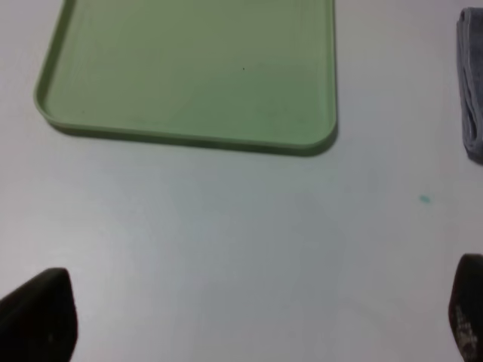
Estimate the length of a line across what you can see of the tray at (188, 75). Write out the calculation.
Physical size: about 27.3 cm
Opposite edges: (40, 78), (336, 78)
Apparent size = 336 - 40 = 296 px
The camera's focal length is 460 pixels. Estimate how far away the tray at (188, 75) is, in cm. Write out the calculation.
Depth = focal length * physical size / apparent size = 460 * 27.3 / 296 = 42.4 cm
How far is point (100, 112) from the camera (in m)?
0.413
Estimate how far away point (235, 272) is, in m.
0.357
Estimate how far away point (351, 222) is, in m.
0.384
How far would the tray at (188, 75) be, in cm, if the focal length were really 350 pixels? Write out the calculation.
Depth = focal length * physical size / apparent size = 350 * 27.3 / 296 = 32.3 cm
